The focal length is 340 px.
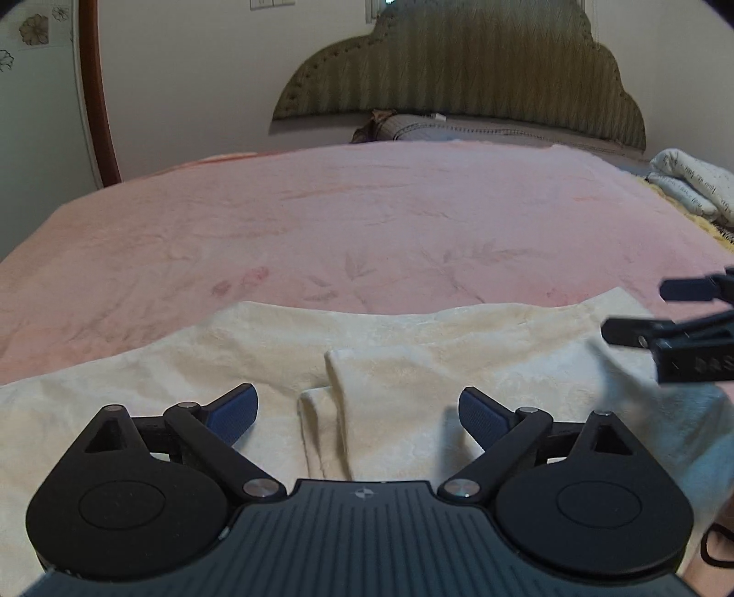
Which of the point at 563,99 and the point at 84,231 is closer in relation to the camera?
the point at 84,231

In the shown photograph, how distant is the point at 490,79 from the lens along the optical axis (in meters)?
1.190

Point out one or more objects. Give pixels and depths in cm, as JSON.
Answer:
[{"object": "olive-green scalloped upholstered headboard", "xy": [459, 64], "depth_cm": 114.2}, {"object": "pink plush bed blanket", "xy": [367, 221], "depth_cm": 33.6}, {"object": "grey pillow", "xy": [459, 127], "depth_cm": 109.7}, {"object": "cream-white textured fabric pants", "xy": [413, 348], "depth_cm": 16.6}]

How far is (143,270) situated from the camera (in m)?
0.268

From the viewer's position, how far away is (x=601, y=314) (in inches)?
8.27

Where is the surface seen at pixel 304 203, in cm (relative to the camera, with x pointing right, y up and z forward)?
(-7.0, 12.5, 37.0)

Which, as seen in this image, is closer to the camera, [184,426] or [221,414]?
[184,426]

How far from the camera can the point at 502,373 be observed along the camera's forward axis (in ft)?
0.572

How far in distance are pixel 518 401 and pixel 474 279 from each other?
125 mm

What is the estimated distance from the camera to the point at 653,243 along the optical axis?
1.116ft

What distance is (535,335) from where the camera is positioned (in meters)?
0.192

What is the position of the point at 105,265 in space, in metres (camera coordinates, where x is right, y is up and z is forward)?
(-0.264, 0.051, 0.276)

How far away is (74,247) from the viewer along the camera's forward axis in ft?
1.007

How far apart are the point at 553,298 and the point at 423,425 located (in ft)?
0.565

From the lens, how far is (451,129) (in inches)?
41.55

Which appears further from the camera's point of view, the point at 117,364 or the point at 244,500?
the point at 117,364

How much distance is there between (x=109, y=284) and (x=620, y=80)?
7.720 ft

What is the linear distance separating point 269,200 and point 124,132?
1309 mm
